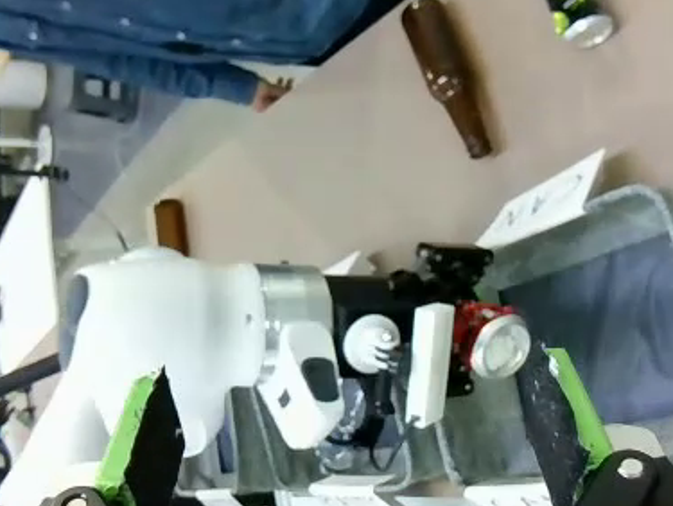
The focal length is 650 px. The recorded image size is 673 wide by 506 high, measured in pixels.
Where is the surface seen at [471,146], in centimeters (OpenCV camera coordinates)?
(13.9, -11.0, 66.2)

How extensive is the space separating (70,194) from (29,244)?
6.432 ft

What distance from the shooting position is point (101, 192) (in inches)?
141.28

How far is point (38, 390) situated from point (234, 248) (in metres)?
1.533

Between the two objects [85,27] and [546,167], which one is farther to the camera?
[85,27]

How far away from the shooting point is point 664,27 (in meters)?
0.518

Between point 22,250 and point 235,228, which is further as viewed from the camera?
point 22,250

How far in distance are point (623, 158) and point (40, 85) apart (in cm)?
481.2

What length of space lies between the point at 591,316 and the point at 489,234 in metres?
0.129

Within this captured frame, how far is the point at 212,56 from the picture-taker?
906 millimetres

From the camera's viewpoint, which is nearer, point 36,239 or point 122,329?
point 122,329

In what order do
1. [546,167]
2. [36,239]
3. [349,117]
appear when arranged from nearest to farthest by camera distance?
[546,167] → [349,117] → [36,239]

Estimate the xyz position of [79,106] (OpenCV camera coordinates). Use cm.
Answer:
(-134.1, -75.6, 319.1)

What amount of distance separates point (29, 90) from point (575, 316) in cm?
478.6

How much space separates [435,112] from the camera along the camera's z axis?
0.741 m

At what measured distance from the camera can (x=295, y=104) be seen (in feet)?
3.115

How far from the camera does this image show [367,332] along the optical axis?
40.7 cm

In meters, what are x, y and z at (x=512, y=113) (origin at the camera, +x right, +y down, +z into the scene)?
(0.184, -0.144, 0.659)

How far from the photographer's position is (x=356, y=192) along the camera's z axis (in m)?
0.853

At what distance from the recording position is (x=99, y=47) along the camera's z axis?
81.4cm

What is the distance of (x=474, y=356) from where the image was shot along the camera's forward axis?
484 millimetres

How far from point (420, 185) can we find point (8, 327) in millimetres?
2312

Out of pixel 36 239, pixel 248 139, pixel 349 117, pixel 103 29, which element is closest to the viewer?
pixel 103 29
